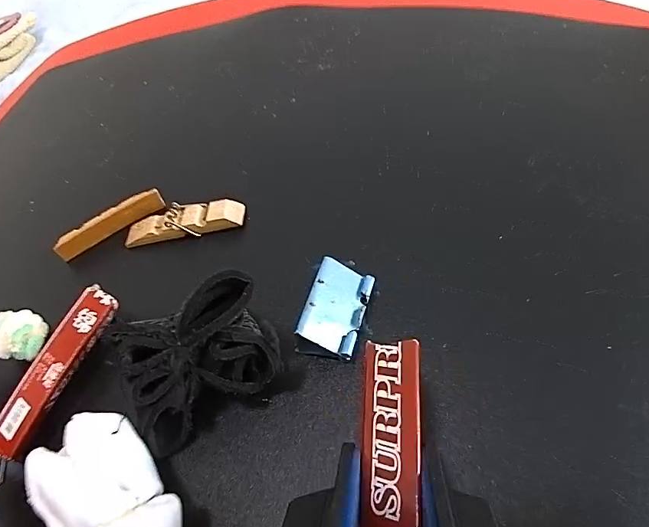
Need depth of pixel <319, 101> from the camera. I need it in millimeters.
It's roughly 252mm from the lens.
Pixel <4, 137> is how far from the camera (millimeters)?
About 343mm.
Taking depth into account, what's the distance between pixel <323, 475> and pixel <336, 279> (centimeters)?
About 6.5cm apart.
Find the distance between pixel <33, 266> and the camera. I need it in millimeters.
Its depth is about 220mm.
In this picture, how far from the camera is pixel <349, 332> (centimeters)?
I'd say 15.4cm.
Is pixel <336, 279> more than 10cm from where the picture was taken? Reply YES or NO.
YES
